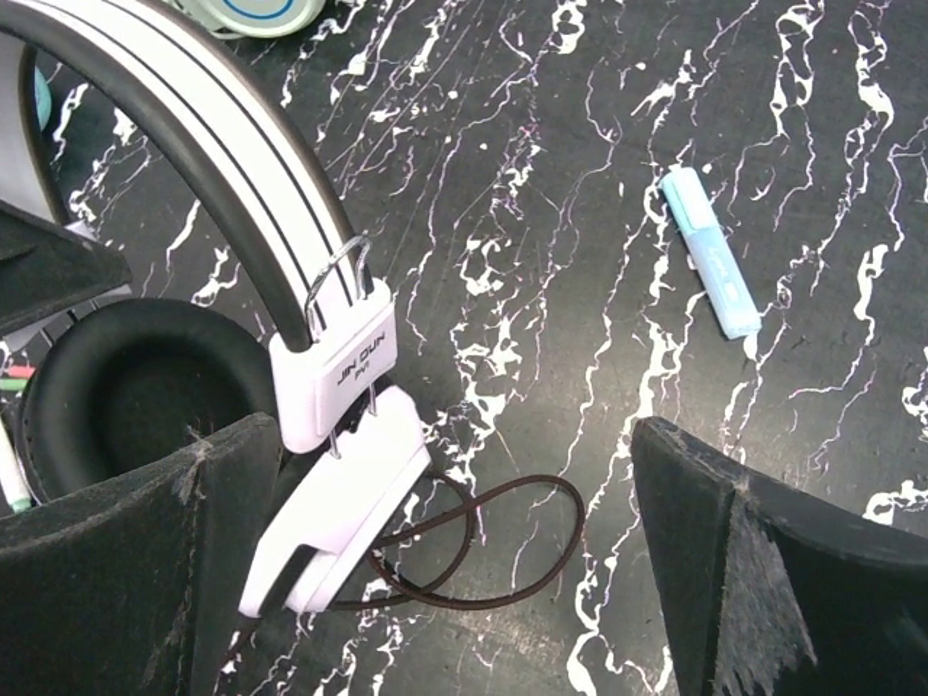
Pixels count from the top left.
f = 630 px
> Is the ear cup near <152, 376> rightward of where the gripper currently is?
No.
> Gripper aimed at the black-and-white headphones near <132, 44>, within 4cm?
No.
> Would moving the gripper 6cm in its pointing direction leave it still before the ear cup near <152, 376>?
Yes.
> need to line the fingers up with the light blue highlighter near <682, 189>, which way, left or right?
Right.
